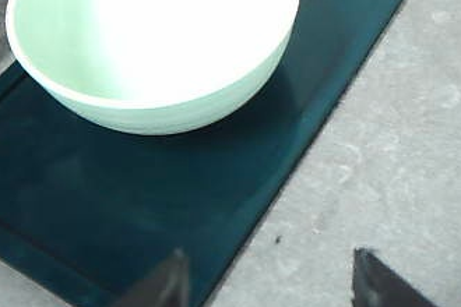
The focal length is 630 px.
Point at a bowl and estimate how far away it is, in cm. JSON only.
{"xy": [151, 17], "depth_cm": 33.9}
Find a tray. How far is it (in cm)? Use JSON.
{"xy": [80, 203], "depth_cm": 29.6}
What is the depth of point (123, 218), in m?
0.29
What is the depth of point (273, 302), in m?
0.27
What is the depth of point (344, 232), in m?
0.29
